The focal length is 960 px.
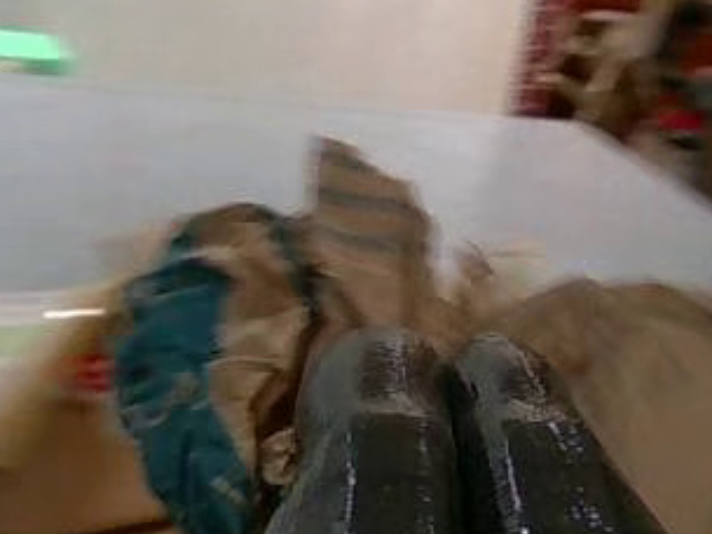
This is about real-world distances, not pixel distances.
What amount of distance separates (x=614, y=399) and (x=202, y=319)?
0.056 meters

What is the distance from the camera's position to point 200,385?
0.120 metres

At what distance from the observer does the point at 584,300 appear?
137 millimetres

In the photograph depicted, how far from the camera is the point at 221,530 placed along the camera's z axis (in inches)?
3.94

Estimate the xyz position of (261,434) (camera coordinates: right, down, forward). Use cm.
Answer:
(-1.1, 1.9, 10.9)

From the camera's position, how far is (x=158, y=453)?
0.116 meters

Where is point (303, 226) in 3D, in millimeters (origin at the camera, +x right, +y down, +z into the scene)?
(-8, -6, 142)

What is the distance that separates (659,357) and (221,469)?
0.194 ft

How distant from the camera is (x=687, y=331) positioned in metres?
0.126

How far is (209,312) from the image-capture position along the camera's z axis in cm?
13.2

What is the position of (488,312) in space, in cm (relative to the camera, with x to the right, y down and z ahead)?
(1.9, 0.7, 14.0)

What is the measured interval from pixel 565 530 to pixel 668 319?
0.069 meters

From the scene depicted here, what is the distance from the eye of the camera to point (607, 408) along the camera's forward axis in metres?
0.122

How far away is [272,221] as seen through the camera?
147 mm

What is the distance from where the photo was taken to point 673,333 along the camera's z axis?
126mm
